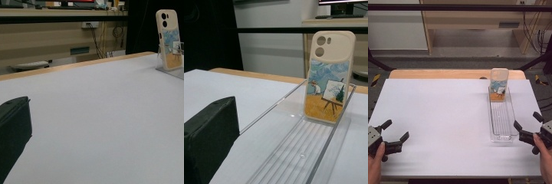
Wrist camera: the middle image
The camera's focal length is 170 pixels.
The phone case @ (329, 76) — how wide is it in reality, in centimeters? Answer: Best guess: 8.0 cm.
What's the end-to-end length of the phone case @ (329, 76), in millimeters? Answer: 165 mm.
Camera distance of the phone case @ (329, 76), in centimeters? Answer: Looks like 30.4 cm.
